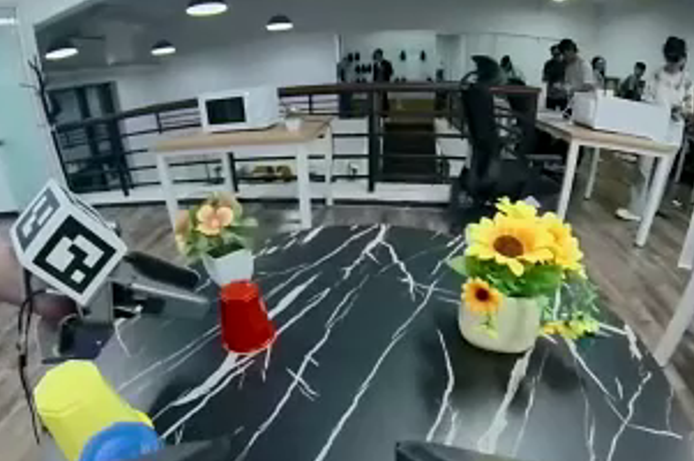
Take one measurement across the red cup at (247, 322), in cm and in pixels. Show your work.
True span ≈ 9.2 cm
Edge pixels: (247, 282), (247, 351)
Span in pixels = 351 - 282 = 69 px
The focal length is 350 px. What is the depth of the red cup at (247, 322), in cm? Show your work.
Distance = focal length · true span / span in pixels = 350 · 9.2 / 69 = 46.7 cm
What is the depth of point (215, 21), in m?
4.23
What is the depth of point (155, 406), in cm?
37.4
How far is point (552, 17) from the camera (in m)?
3.74
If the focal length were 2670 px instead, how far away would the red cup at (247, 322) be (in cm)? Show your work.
Distance = focal length · true span / span in pixels = 2670 · 9.2 / 69 = 356.0 cm
